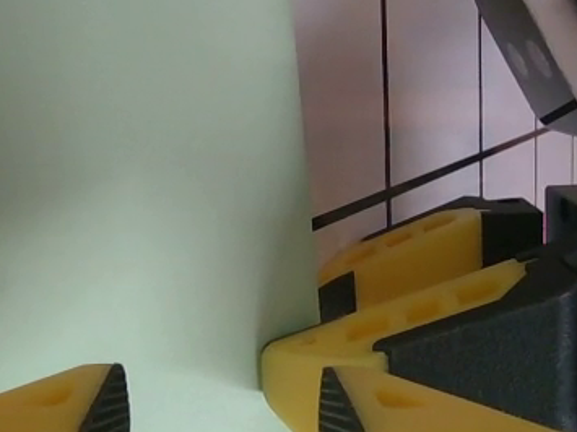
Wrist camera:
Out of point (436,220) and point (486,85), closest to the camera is point (436,220).
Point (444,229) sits seven inches from the camera.
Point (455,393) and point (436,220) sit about three inches from each other.
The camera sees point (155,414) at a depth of six inches.
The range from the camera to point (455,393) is five inches.
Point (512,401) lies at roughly five inches from the camera.
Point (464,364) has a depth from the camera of five inches.
